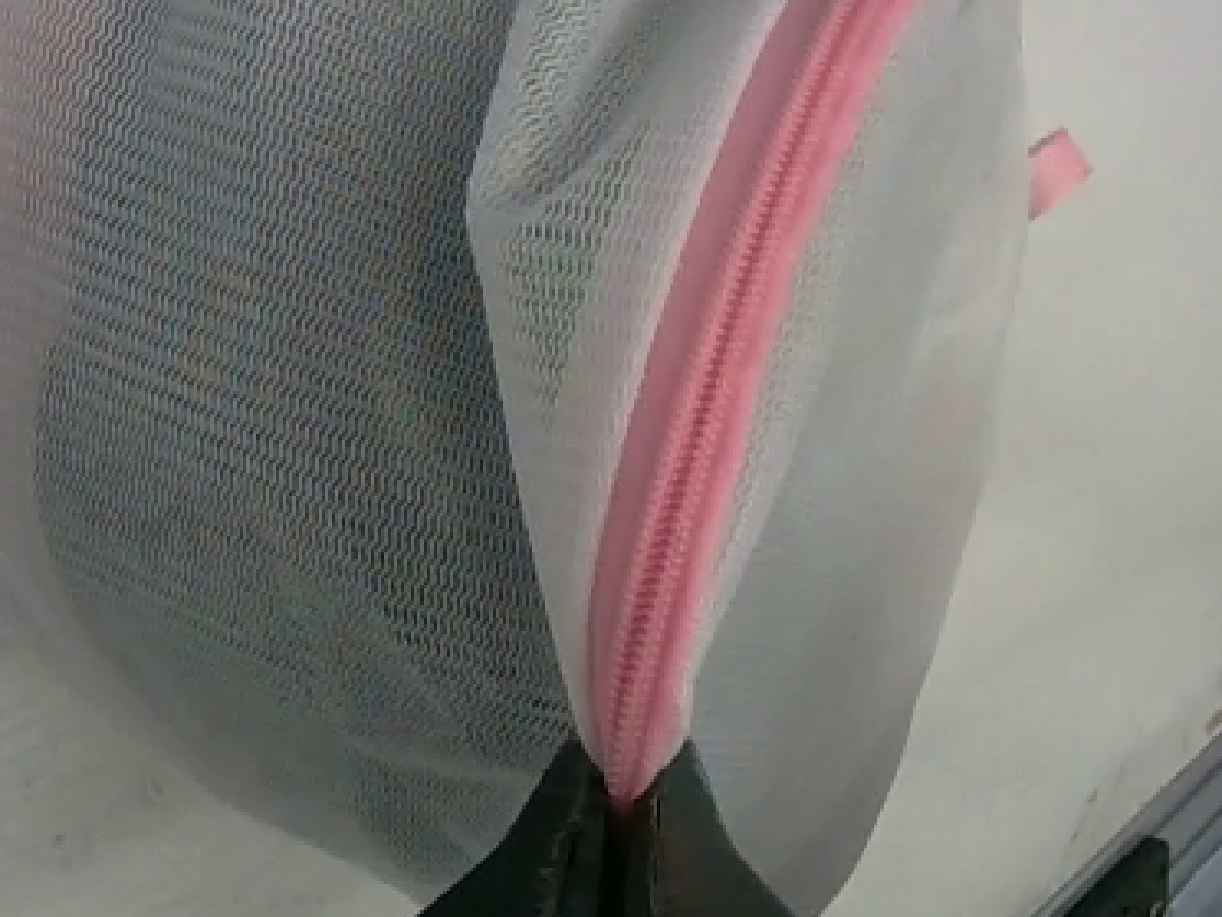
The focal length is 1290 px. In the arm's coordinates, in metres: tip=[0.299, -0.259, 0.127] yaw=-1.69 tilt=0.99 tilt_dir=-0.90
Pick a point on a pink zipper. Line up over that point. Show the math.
Pink zipper: pixel (836, 34)
Going straight down, the gripper lands at: (170, 574)
Gap right in the picture: about 0.008 m
Gap up in the picture: about 0.076 m
Picture right, in the arm's axes = (cos(yaw), sin(yaw)) = (cos(-1.69), sin(-1.69)) = (-0.119, -0.993)
Picture up, in the arm's axes = (-sin(yaw), cos(yaw)) = (0.993, -0.119)
Move = gap right * picture right + gap up * picture up = 0.008 * (-0.119, -0.993) + 0.076 * (0.993, -0.119) = (0.075, -0.017) m
Target = tip + move = (0.299, -0.259) + (0.075, -0.017) = (0.374, -0.276) m
Length of the move = sqrt(0.075^2 + (-0.017)^2) = 0.077 m
Lined up before the move (within 0.02 m)? 0.077 >= 0.02, so no
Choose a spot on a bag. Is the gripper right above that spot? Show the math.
Bag: pixel (418, 198)
Going straight down, the gripper lands at: (170, 574)
Gap right in the picture: about -0.016 m (measured in the arm's xy plane; from this camera angle, the point appears right of the landing spot)
Gap up in the picture: about 0.060 m
Picture right, in the arm's axes = (cos(yaw), sin(yaw)) = (cos(-1.69), sin(-1.69)) = (-0.119, -0.993)
Picture up, in the arm's axes = (-sin(yaw), cos(yaw)) = (0.993, -0.119)
Move = gap right * picture right + gap up * picture up = -0.016 * (-0.119, -0.993) + 0.060 * (0.993, -0.119) = (0.061, 0.009) m
Target = tip + move = (0.299, -0.259) + (0.061, 0.009) = (0.360, -0.250) m
Length of the move = sqrt(0.061^2 + 0.009^2) = 0.062 m
Lined up (within 0.02 m)? 0.062 >= 0.02, so no
